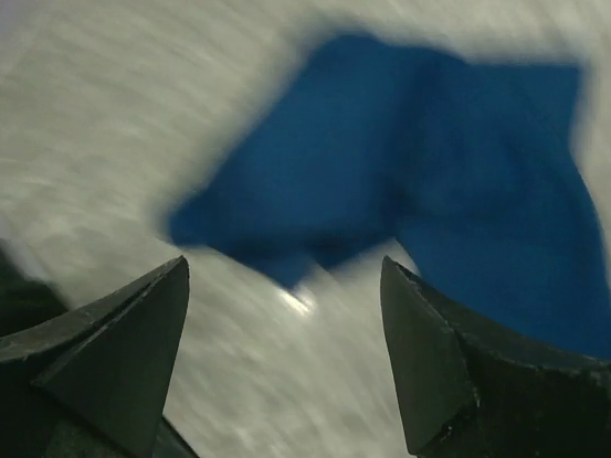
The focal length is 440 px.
Is point x=281, y=299 more distant from the camera than 20 cm? Answer yes or no.
=> yes
I need to know: is point x=400, y=102 over 88 cm from the camera? Answer yes or no.
=> no
What's the distance to point x=401, y=204 from the camera position?
=> approx. 37.4 cm
how far is it point x=329, y=57 to point x=338, y=202
=> approx. 13.8 cm
